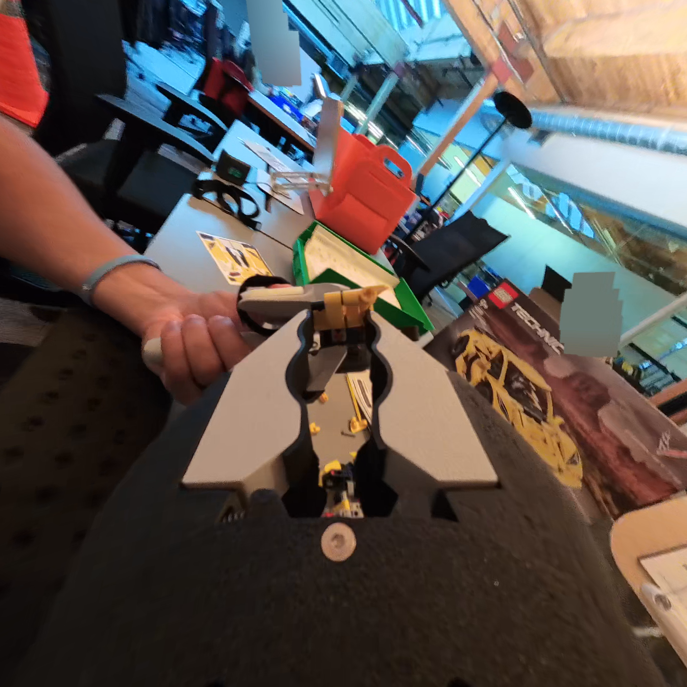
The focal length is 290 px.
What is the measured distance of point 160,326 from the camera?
228mm

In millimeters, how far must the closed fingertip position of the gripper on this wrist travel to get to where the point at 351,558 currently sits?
116

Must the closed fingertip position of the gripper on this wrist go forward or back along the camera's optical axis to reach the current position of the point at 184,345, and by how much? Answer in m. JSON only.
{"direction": "forward", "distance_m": 0.049}

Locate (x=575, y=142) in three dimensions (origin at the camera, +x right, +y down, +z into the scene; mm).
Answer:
(3486, -3018, 4337)

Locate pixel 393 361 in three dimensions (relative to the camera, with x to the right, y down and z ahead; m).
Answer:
(0.017, 0.006, 0.099)

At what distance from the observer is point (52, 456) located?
0.18 meters

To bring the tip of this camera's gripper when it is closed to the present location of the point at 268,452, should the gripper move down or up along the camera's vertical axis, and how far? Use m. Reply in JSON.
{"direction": "down", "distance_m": 0.041}

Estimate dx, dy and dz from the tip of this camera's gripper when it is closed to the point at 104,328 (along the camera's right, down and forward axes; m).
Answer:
(-0.210, 0.002, 0.103)

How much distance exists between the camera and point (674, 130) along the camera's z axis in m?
2.58

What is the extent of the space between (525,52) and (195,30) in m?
5.04

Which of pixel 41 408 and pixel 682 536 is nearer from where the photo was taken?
pixel 41 408

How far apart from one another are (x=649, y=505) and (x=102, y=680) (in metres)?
0.55

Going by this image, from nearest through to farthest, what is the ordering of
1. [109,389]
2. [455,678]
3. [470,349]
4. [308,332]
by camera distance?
1. [455,678]
2. [308,332]
3. [109,389]
4. [470,349]

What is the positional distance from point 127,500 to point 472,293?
2279mm

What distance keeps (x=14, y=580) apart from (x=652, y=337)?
5257mm

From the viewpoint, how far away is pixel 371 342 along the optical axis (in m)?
0.13

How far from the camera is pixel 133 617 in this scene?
42 mm

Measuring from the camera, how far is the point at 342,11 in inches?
191.07

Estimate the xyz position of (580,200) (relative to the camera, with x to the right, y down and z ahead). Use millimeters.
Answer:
(3606, -2183, 4391)

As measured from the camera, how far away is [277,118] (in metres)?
2.23

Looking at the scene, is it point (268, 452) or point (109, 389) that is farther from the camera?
point (109, 389)

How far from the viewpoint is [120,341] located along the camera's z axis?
255 mm

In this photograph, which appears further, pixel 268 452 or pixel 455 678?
pixel 268 452

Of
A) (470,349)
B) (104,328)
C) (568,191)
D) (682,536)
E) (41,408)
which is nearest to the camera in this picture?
(41,408)

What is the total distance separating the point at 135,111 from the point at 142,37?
12.022 feet

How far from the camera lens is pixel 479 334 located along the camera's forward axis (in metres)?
0.57

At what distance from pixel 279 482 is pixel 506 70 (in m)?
6.42
